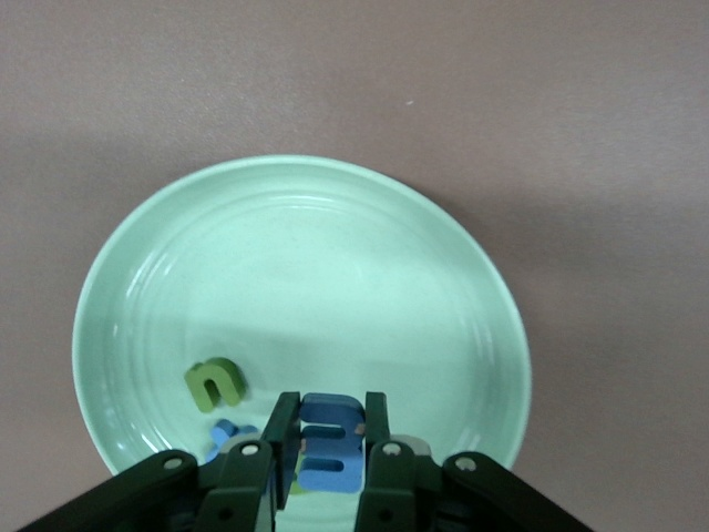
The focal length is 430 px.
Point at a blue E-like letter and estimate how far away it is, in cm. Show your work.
Location: (330, 441)
Edge pixels: (330, 491), (333, 394)
Size in the image = sqrt((333 - 330)^2 + (491 - 394)^2) = 97 px
True size ≈ 3.6 cm
Depth = focal length * true size / size in the image = 430 * 3.6 / 97 = 16.0 cm
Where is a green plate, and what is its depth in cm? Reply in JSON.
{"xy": [300, 256], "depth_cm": 19.4}
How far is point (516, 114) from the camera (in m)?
0.18
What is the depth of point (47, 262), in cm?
20.8
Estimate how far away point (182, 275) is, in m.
0.20
